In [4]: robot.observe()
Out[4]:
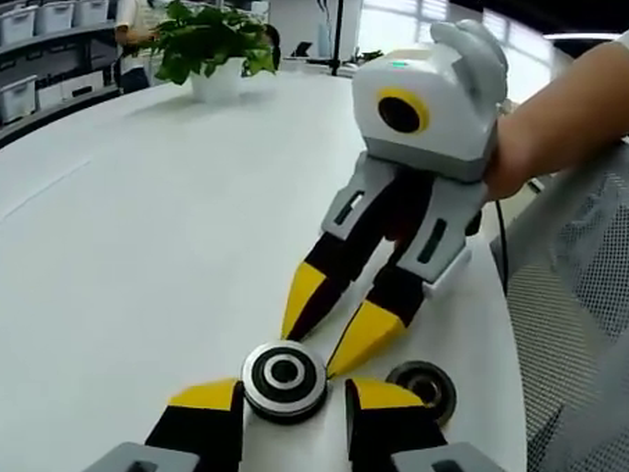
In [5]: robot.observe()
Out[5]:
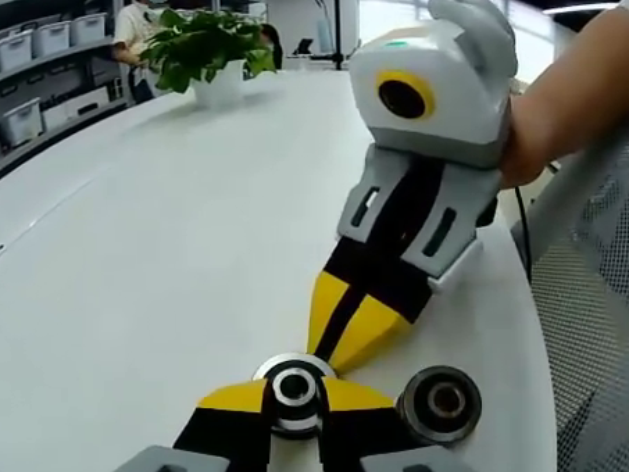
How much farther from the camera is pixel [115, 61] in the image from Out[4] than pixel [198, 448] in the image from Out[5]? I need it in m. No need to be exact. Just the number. 1.75
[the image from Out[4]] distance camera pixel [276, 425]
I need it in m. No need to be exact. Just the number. 0.12
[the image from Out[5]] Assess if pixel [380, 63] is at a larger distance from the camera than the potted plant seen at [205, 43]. No
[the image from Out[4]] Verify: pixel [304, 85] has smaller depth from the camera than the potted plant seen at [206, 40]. No
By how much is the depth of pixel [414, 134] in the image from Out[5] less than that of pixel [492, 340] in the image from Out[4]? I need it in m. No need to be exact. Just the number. 0.04
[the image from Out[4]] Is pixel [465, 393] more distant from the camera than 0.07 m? Yes
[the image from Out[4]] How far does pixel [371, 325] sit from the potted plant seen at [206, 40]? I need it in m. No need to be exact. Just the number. 0.73
